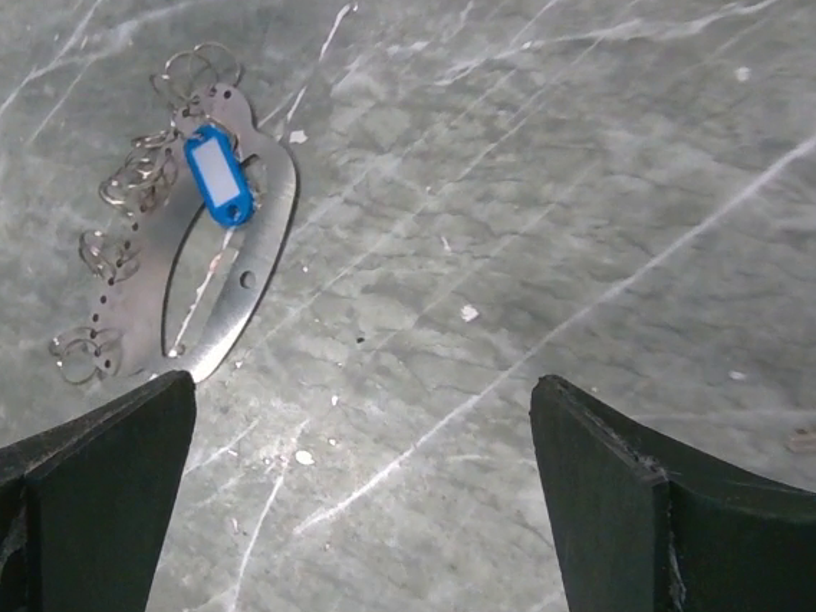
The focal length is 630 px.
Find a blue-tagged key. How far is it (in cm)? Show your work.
Location: (226, 193)
Opposite edges: (199, 128), (238, 224)
Apparent size = sqrt((238 - 199)**2 + (224 - 128)**2) = 104 px
True size ~ 4.9 cm
Depth = focal length * true size / apparent size = 630 * 4.9 / 104 = 29.7 cm
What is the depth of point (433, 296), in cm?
25.4
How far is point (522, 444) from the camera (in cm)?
23.9
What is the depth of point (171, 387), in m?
0.13
